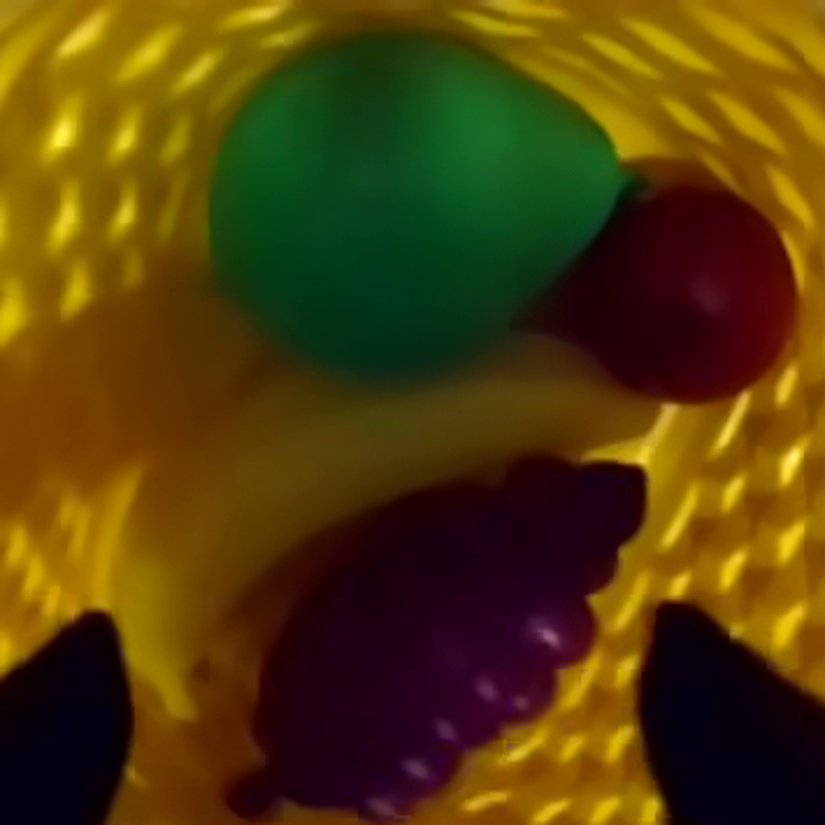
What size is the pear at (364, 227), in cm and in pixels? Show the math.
Actual size ≈ 6.4 cm
Edges: (265, 333), (512, 70)
Size in pixels = √((512 − 265)² + (333 − 70)²) = 361 px
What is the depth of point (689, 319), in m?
0.170
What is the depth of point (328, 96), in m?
0.137
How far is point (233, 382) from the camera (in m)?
0.183
